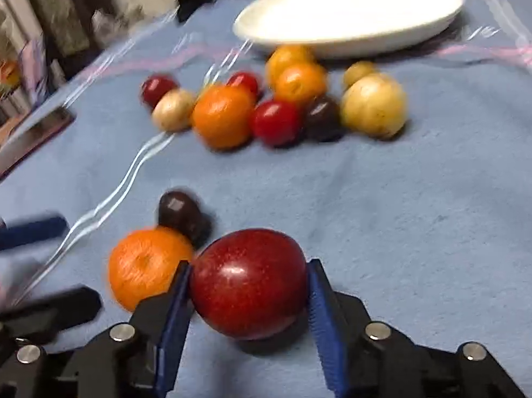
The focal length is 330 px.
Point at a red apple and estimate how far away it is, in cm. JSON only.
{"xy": [250, 283], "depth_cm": 9.7}
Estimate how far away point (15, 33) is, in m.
1.72
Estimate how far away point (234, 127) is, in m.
0.22
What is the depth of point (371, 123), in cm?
18.1
